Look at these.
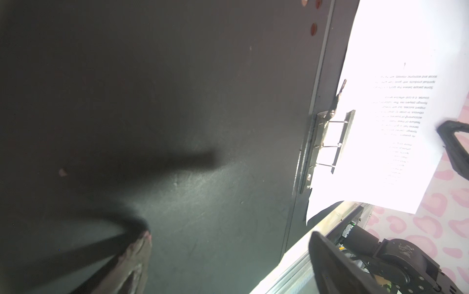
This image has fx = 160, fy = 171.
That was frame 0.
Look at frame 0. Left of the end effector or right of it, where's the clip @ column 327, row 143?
right

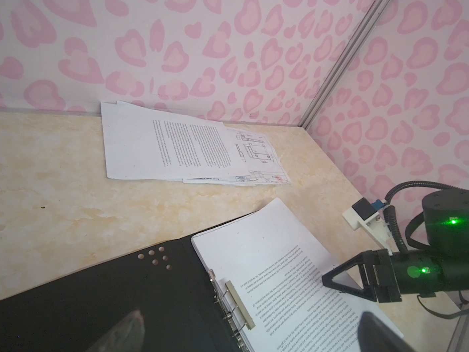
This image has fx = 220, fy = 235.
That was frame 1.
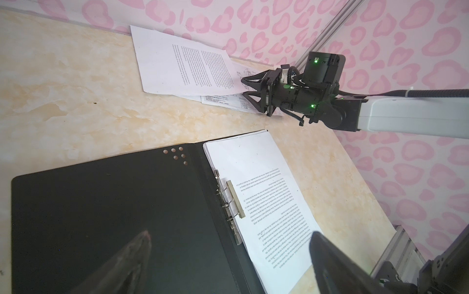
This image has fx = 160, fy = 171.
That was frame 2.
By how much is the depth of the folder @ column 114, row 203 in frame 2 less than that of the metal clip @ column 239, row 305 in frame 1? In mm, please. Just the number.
76

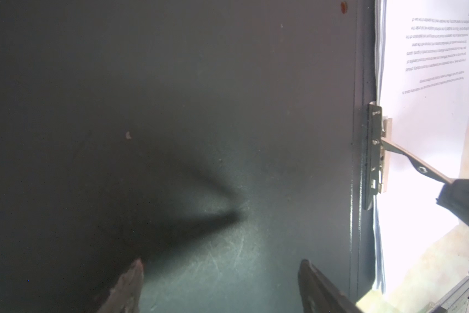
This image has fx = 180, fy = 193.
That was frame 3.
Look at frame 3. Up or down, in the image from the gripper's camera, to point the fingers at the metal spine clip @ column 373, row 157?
up

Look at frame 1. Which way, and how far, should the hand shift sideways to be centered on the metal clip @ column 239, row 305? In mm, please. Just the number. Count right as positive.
-11

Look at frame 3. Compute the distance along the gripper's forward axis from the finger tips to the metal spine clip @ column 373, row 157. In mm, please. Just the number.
93

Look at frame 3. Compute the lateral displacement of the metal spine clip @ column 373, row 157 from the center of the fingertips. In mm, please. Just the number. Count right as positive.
145

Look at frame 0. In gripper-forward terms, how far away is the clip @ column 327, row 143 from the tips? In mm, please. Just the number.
122

